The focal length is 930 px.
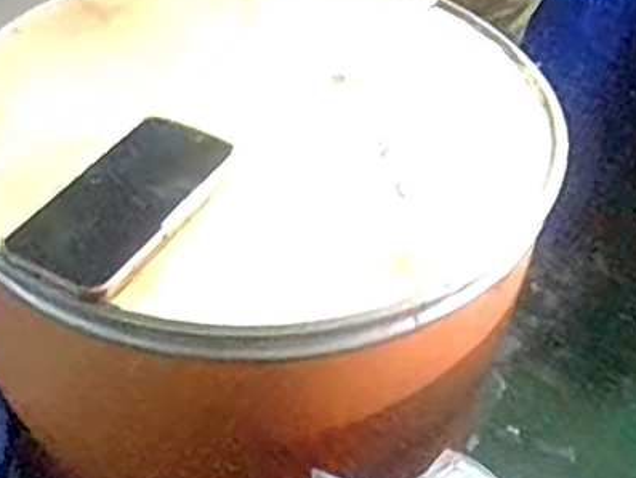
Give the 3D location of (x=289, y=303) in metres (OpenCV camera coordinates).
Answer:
(-0.016, 0.035, 0.502)

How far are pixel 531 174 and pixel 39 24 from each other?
1.242ft

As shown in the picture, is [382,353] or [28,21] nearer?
[382,353]

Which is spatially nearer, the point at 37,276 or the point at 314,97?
the point at 37,276

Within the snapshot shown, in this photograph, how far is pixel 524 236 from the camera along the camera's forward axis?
579 millimetres

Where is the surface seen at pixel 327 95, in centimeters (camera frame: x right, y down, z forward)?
(0.5, -10.0, 66.8)

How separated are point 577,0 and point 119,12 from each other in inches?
28.44

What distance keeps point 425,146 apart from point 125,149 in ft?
0.63

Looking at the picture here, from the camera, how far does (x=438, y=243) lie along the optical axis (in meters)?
0.55

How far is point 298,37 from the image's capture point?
0.73 m

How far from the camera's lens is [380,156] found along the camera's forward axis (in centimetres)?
61.1

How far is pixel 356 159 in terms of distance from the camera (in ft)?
1.99

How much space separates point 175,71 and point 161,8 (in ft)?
0.26

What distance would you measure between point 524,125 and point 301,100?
0.15m

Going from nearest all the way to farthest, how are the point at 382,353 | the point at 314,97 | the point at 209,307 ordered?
1. the point at 209,307
2. the point at 382,353
3. the point at 314,97

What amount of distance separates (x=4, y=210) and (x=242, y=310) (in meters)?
0.17

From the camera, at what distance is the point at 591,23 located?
4.154ft

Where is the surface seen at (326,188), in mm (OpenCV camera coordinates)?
(4, -31, 579)

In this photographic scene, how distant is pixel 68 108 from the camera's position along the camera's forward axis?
636 mm

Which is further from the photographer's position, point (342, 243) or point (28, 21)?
point (28, 21)

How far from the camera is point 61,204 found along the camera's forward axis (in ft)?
1.76

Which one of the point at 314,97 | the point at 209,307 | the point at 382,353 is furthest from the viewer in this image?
the point at 314,97

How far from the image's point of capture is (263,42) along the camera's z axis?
28.47 inches
